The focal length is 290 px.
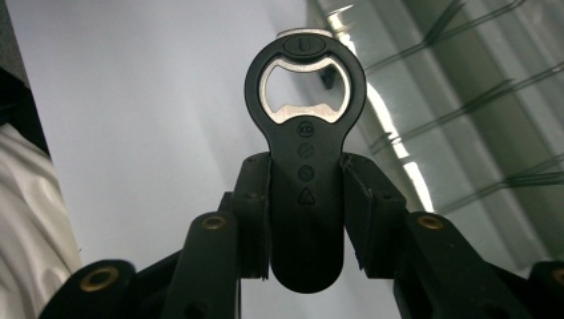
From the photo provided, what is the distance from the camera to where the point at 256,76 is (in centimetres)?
9.8

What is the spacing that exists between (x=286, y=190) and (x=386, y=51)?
0.457ft

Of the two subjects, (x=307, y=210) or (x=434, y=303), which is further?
(x=307, y=210)

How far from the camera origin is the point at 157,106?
0.628 feet

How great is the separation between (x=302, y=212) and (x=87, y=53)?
0.201m

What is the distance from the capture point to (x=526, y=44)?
0.180 meters

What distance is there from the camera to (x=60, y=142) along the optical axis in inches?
7.55

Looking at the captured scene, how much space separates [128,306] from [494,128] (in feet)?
0.670

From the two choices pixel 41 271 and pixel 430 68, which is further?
pixel 41 271

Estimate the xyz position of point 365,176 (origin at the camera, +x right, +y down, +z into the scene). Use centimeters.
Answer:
(2.4, 0.5, 8.3)

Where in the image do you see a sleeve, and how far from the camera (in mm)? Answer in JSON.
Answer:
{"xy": [27, 219], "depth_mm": 224}

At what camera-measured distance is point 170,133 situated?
0.188 meters

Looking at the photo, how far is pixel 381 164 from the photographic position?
0.175 m

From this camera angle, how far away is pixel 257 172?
0.087 meters

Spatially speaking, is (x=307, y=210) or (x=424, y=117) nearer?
(x=307, y=210)

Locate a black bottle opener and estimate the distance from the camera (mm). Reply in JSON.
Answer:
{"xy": [305, 133], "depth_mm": 94}

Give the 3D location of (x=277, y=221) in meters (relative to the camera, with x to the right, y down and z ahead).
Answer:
(-0.001, 0.020, 0.091)

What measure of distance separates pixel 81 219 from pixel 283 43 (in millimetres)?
173

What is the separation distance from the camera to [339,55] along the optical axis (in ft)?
0.321
